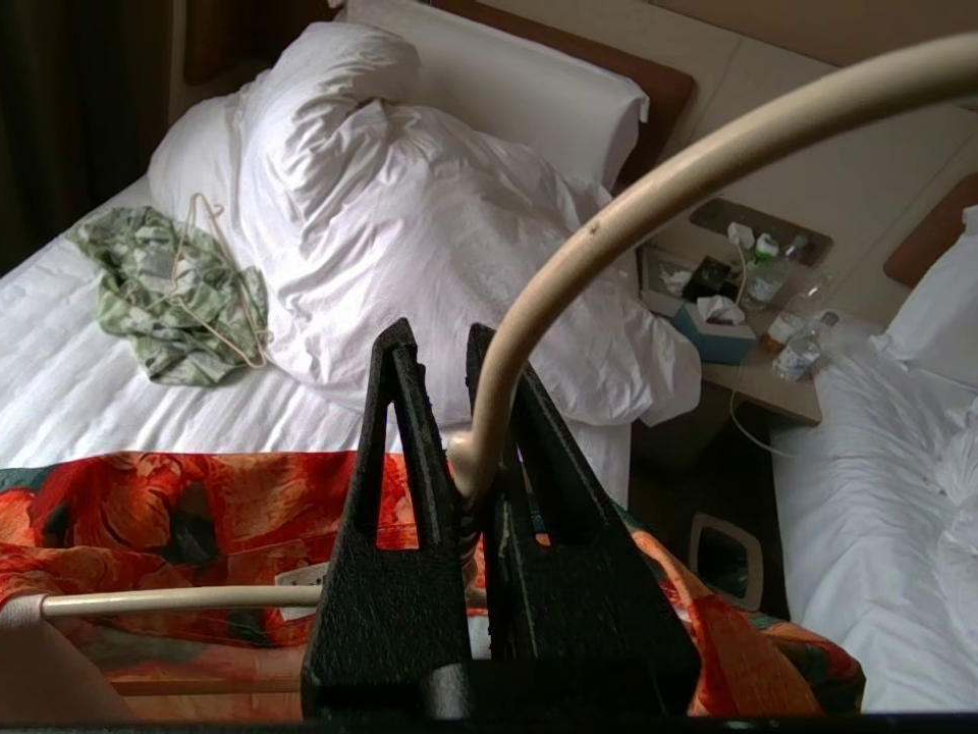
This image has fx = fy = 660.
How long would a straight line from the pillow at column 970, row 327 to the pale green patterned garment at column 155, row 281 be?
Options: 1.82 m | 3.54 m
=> 1.82 m
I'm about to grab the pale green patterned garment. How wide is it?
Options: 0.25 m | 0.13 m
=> 0.25 m
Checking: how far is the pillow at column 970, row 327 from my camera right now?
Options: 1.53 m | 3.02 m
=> 1.53 m
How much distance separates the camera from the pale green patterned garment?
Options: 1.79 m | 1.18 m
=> 1.18 m
